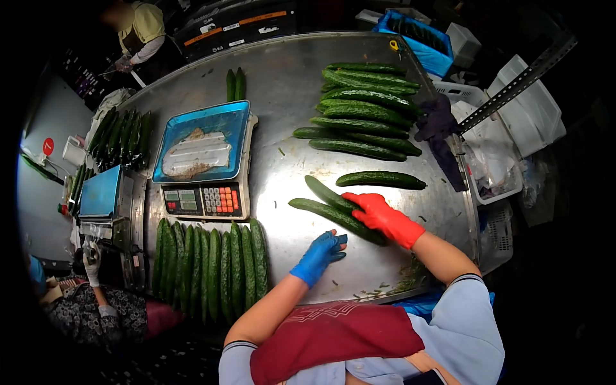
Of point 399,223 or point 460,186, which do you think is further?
point 460,186

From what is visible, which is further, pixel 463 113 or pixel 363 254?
pixel 463 113

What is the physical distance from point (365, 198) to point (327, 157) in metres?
0.178

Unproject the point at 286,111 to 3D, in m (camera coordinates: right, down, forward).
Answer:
(-0.101, -0.266, 0.604)

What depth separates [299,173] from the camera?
0.550m

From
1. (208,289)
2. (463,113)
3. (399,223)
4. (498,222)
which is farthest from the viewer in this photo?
(498,222)

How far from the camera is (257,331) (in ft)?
0.965

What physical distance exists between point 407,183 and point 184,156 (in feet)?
2.092

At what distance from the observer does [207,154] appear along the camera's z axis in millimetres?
467

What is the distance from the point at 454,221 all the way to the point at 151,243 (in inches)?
40.98

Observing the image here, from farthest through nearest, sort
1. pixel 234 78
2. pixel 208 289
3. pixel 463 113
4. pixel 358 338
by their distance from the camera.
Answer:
pixel 463 113
pixel 234 78
pixel 208 289
pixel 358 338

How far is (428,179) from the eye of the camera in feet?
1.710

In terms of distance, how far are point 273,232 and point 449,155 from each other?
1.934 feet

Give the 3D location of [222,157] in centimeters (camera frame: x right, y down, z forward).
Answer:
(-24.5, -9.0, 46.2)

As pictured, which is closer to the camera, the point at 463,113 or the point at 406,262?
the point at 406,262

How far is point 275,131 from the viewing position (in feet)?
1.916

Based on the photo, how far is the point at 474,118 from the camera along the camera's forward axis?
0.447 metres

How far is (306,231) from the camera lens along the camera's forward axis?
509 millimetres

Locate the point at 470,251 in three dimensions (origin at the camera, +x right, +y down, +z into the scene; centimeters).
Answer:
(47.5, 18.6, 45.6)

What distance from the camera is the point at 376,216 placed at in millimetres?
399

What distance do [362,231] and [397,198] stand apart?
0.475 ft

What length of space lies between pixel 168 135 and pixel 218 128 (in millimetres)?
208

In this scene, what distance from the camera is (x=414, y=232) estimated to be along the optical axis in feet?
1.187
